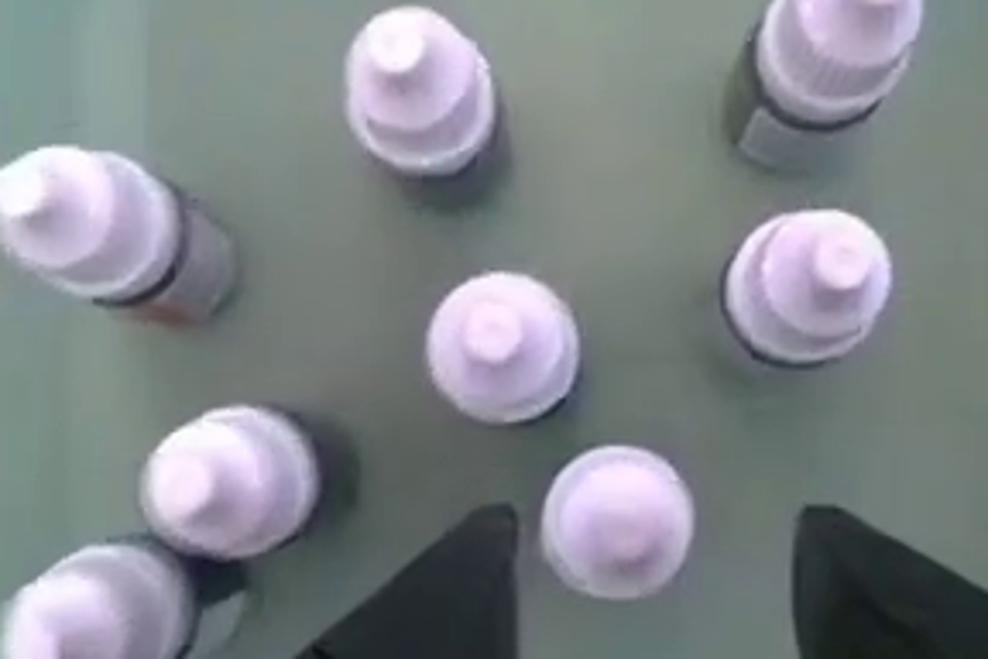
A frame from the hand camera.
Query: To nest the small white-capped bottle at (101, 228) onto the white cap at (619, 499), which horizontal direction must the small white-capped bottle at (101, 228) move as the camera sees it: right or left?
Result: Right.
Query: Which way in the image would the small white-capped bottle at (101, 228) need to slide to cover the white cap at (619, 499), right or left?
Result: Right.
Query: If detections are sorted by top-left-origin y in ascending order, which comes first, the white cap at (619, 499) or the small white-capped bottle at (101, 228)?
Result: The small white-capped bottle.
